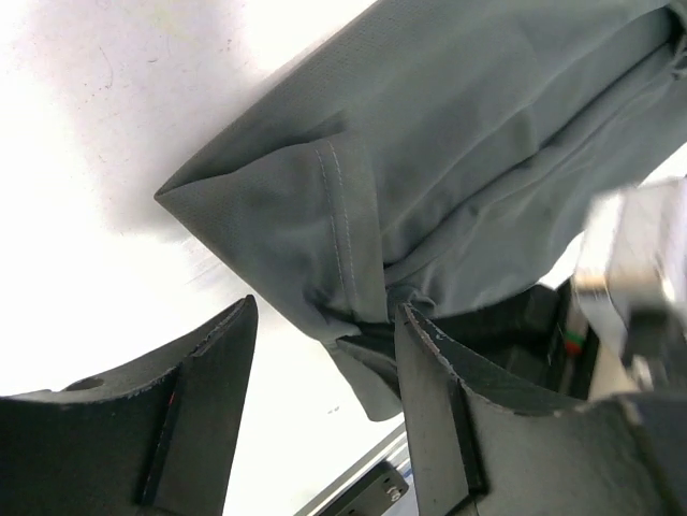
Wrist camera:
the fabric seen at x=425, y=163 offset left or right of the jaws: Right 4.7 centimeters
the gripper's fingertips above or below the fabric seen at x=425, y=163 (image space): Below
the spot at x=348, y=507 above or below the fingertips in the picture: Below
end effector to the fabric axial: 9.3 centimeters
